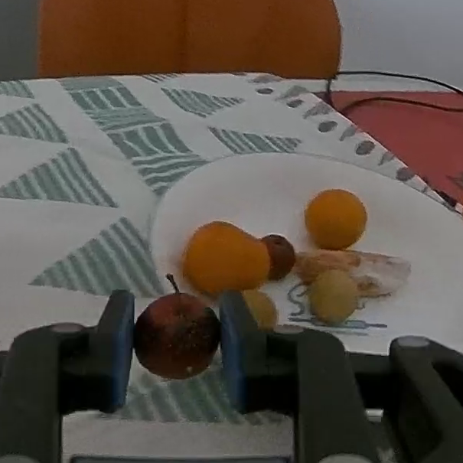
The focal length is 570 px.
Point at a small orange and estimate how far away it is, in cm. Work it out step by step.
Position in the image: (336, 215)
Opposite edges: (304, 219), (366, 219)
Apparent size = 366 - 304 = 62 px
True size ≈ 3.8 cm
Distance from the camera = focal length × true size / apparent size = 570 × 3.8 / 62 = 34.9 cm
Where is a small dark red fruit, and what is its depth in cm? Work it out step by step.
Position in the image: (178, 329)
Opposite edges: (151, 371), (203, 301)
Apparent size = √((203 - 151)² + (371 - 301)²) = 87 px
True size ≈ 2.1 cm
Distance from the camera = focal length × true size / apparent size = 570 × 2.1 / 87 = 13.8 cm
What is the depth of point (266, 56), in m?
0.848
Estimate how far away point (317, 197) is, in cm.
33.8
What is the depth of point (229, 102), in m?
0.520
